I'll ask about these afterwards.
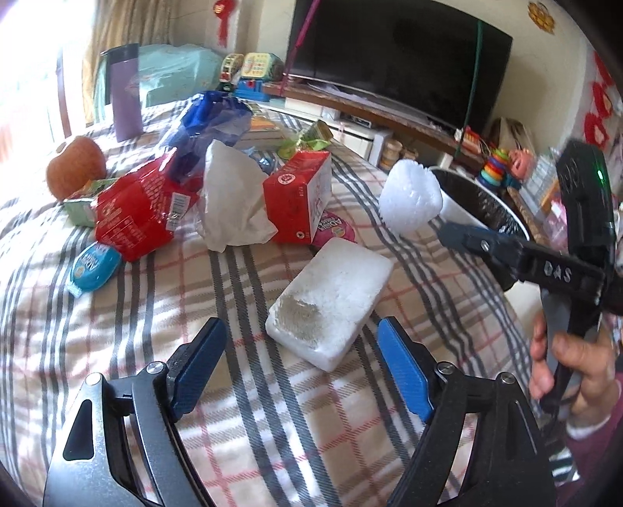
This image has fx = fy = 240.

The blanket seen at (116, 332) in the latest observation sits 0.122 m from the camera.
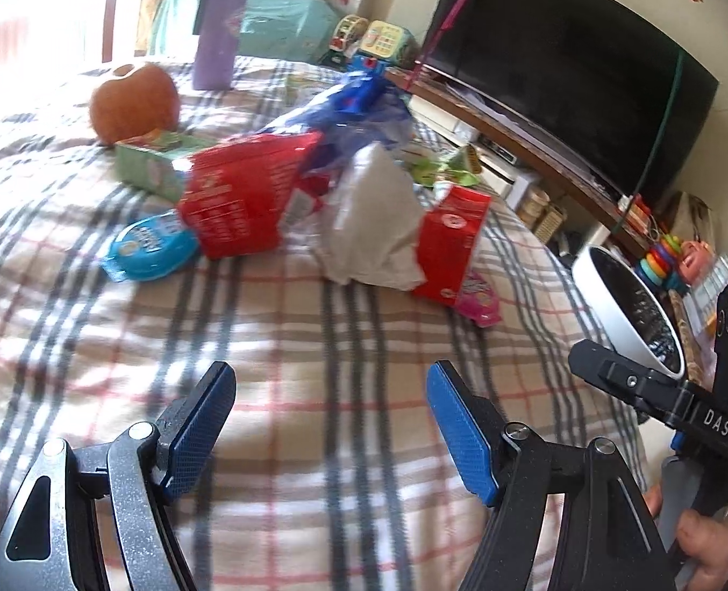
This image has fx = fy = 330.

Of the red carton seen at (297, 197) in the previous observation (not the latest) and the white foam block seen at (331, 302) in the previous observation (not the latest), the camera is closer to the white foam block.
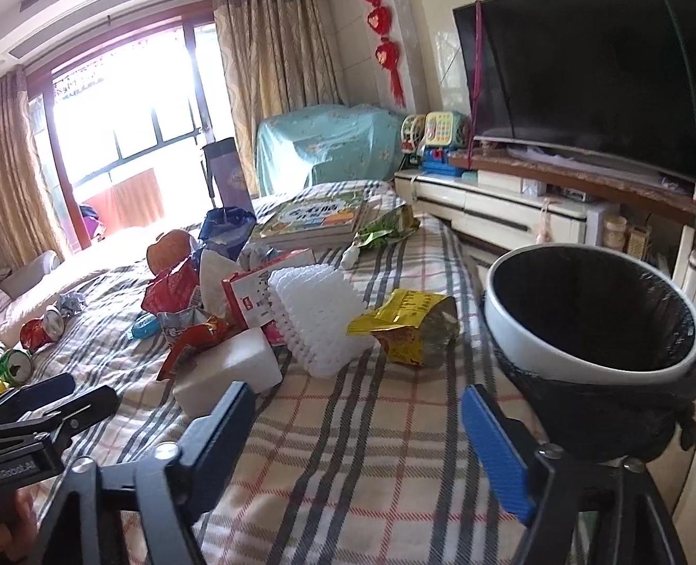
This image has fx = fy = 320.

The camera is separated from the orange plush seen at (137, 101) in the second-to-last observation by 0.196 m.
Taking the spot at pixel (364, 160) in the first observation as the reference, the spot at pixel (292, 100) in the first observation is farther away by 0.823 m.
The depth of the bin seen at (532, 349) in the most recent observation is 0.170 m.
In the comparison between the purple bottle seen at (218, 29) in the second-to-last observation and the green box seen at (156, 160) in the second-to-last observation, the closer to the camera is the green box.
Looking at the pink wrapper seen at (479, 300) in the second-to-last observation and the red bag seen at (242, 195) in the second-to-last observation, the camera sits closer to the red bag.
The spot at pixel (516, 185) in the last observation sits 1.149 m from the camera.
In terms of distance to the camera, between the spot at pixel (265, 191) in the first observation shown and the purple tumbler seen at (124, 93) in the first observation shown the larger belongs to the purple tumbler seen at (124, 93) in the first observation shown.
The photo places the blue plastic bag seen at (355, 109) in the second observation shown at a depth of 0.163 m.
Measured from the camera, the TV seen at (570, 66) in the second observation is 0.865 m away.
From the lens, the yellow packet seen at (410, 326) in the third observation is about 0.196 m away.
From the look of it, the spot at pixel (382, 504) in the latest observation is 0.136 m from the camera.
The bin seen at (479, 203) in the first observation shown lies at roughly 0.351 m from the camera.
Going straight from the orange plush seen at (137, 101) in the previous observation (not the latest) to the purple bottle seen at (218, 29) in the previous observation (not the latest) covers 0.204 m.
